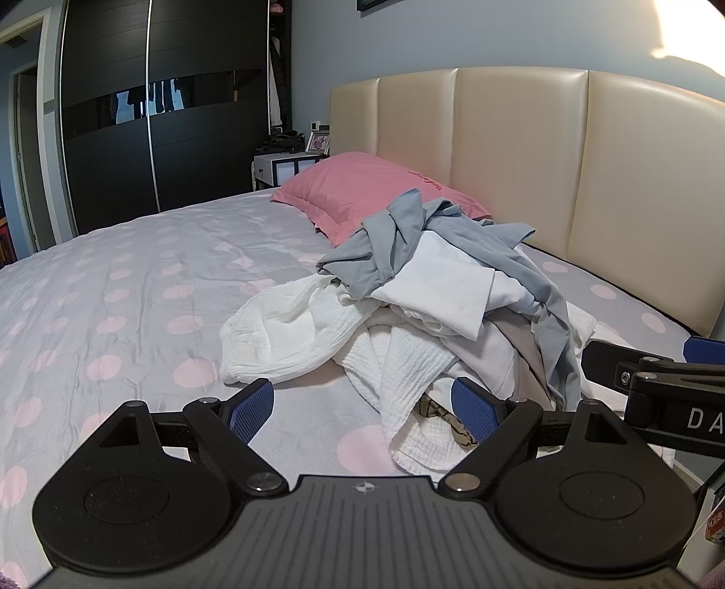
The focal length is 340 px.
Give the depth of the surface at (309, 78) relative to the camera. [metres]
About 2.087 m from the camera.

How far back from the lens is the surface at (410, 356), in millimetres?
It's roughly 379 mm from the lens.

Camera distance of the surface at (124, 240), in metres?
Looks like 1.030 m.

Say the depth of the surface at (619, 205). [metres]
The camera is 0.620 m from the surface at (619, 205).

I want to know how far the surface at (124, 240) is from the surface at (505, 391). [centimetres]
I get 131.0 cm.

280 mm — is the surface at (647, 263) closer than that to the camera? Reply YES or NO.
NO

